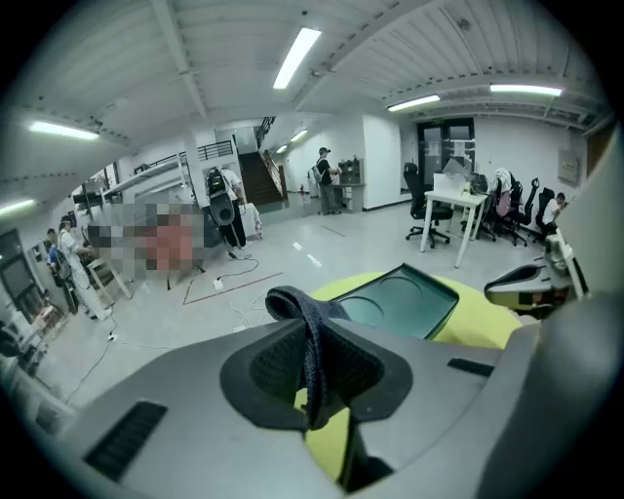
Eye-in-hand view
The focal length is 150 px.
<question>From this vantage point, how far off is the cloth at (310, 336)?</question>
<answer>9 cm</answer>
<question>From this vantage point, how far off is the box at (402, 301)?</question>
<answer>22 cm</answer>
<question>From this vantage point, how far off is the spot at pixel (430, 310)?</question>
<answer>19 cm</answer>
